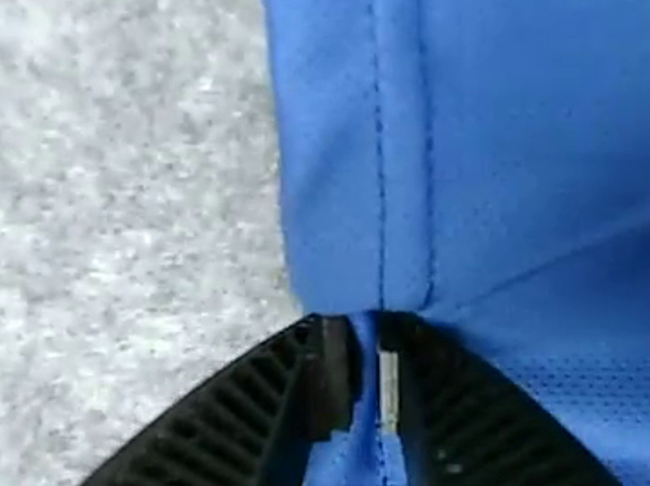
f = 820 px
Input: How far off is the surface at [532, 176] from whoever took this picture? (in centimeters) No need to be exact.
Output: Approximately 12 cm
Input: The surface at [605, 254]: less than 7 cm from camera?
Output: No
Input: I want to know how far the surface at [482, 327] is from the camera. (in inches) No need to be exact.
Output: Approximately 5 in
